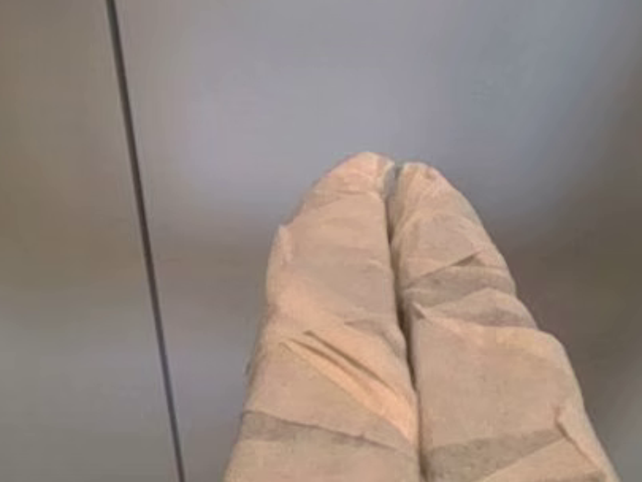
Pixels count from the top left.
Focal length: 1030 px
Q1. What is the depth value of the surface at (34, 140), in inches? No need to be exact.
A1. about 22in

Q2. How far away does the surface at (254, 37) sit from the point where this was shot, in inches? No need to be exact.
A2. about 20in

Q3. Camera distance of the surface at (287, 56), in inches? No need to be exact.
A3. about 21in

Q4. Could you tell me how far apart the surface at (593, 275) and the surface at (566, 122) really are, in inches? No need to be exact.
A4. about 5in

